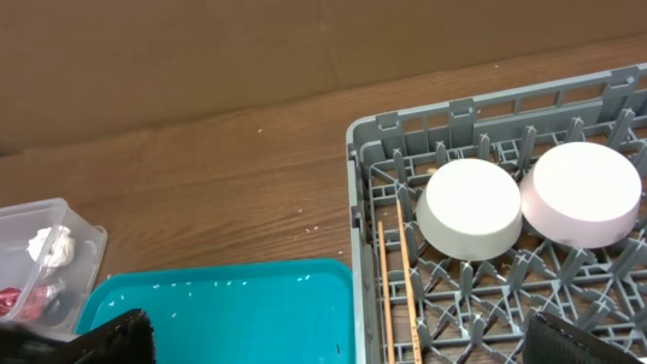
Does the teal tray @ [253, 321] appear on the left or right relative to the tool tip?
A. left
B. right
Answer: A
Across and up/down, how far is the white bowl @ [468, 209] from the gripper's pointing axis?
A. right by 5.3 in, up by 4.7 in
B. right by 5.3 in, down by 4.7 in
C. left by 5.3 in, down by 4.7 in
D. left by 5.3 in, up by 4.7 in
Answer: B
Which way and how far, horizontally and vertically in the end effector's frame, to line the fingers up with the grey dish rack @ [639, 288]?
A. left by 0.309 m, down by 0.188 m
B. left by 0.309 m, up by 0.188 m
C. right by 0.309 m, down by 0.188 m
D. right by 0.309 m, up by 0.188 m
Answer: C
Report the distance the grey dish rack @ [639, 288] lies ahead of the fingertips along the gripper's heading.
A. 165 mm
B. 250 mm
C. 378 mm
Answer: B
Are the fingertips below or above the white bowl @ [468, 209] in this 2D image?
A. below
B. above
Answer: A
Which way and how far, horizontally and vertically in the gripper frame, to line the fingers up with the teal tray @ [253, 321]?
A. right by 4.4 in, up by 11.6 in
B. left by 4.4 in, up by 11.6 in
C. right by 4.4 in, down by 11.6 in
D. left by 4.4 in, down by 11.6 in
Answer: D
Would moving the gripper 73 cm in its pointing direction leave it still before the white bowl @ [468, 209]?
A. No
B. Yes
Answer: A
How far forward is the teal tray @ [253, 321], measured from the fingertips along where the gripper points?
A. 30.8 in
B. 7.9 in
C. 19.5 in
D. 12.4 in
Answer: D
